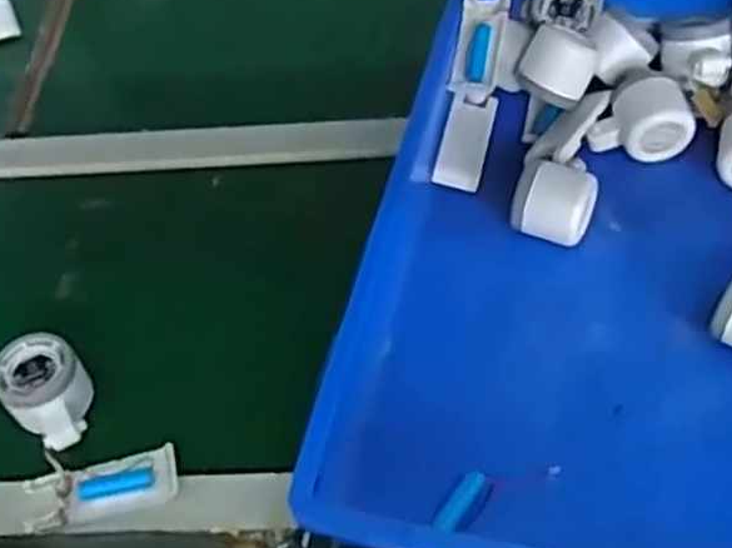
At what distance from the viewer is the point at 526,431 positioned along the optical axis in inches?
25.57

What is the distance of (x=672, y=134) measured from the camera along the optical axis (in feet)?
2.496

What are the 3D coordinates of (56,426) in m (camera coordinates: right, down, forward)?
(-0.216, 0.107, 0.667)

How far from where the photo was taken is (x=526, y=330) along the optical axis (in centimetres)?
71.0

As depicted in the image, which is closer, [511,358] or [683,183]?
[511,358]

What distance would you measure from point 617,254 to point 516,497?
0.234 metres

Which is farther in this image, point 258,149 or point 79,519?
point 258,149

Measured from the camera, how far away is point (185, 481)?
0.658 m

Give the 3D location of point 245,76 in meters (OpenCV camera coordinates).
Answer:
(-0.115, -0.189, 0.916)

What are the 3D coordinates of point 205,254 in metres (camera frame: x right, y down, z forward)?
(-0.141, -0.017, 0.838)

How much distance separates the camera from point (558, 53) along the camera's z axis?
2.578 feet

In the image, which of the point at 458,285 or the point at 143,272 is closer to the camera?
the point at 458,285

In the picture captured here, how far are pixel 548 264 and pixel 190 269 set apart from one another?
310 mm

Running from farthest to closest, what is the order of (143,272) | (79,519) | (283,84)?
(283,84), (143,272), (79,519)

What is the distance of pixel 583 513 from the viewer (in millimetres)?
602

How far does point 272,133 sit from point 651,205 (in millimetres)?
339

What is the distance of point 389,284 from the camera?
730 mm

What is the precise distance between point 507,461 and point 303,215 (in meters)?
0.318

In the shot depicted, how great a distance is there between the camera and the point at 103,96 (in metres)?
0.921

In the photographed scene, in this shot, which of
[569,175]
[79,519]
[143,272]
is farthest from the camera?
[143,272]

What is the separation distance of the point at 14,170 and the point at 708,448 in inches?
25.40

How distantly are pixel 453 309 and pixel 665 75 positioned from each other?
276mm

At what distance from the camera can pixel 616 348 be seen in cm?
69.5
